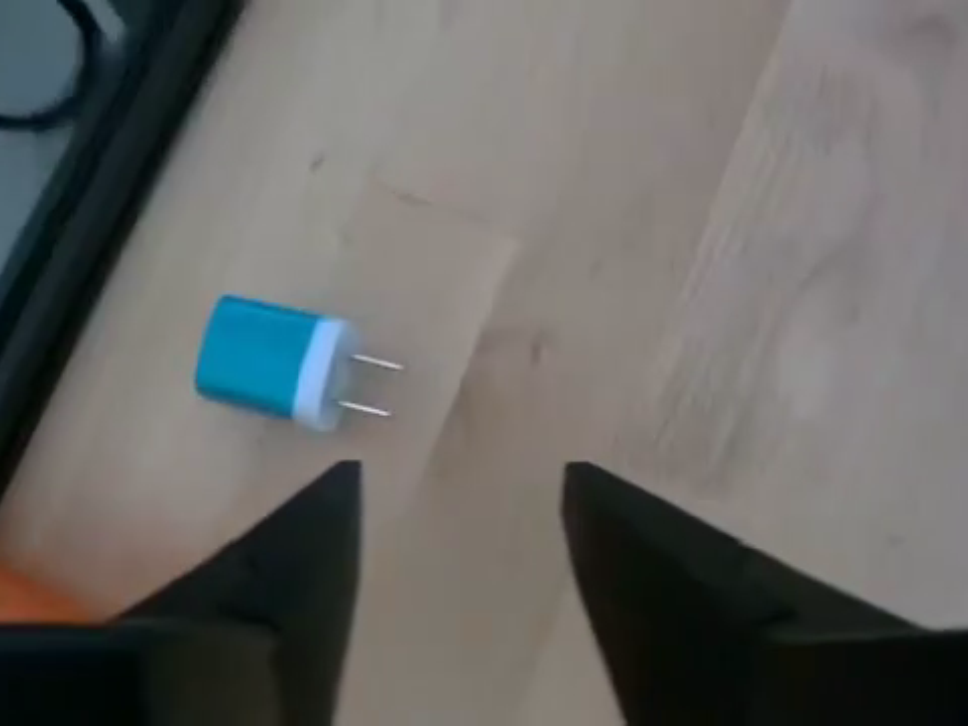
Q: How should I move, left or right, to get my gripper in line with the black frame rail at x=53, y=303?
A: left
Q: Where does the black frame rail at x=53, y=303 lie vertically with respect to the gripper's line of approach, according to the wrist camera? A rough figure will do.
A: up 1 centimeter
